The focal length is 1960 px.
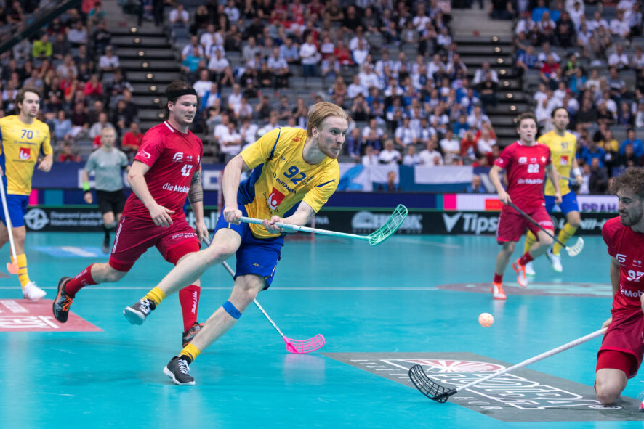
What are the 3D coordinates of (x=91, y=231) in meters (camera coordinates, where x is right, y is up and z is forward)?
(-4.87, -0.35, 41.55)

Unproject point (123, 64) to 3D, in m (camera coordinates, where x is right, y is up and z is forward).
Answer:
(-5.19, 3.91, 51.30)

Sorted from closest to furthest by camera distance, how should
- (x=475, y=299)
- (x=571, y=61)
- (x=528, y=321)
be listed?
(x=528, y=321), (x=475, y=299), (x=571, y=61)

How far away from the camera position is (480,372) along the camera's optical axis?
44.8 ft

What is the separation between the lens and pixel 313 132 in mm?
12426

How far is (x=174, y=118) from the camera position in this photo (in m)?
14.6

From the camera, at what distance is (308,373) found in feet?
44.1

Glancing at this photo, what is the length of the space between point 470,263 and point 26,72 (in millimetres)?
18041

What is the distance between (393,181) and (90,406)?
32335mm

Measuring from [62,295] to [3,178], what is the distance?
15.3 feet

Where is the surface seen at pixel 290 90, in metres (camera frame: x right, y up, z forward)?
(-0.77, 3.03, 47.90)

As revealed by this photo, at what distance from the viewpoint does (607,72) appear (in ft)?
175

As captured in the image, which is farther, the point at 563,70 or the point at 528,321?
the point at 563,70

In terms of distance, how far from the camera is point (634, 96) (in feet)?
169

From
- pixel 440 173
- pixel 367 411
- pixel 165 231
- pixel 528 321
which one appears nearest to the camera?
pixel 367 411

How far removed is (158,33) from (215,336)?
135 feet

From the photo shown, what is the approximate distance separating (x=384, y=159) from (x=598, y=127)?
23.5 ft

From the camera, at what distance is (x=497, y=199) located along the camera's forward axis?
142 ft

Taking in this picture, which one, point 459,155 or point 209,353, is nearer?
point 209,353

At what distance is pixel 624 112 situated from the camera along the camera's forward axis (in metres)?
49.5

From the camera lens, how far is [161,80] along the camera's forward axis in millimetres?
51228

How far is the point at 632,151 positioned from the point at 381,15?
11.1 m

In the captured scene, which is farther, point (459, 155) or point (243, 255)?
point (459, 155)
